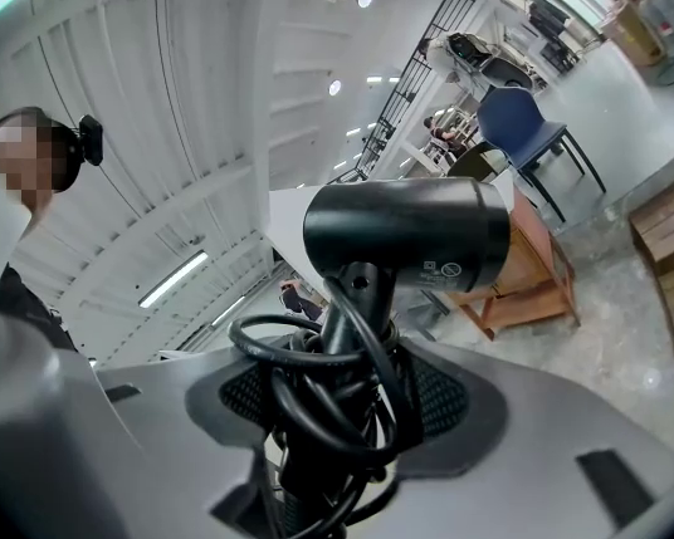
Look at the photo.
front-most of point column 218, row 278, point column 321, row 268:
Point column 321, row 268
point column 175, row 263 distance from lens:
2.33 m
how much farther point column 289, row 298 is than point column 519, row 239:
2.03 m
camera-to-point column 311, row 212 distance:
0.12 m
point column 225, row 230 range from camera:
2.82 m
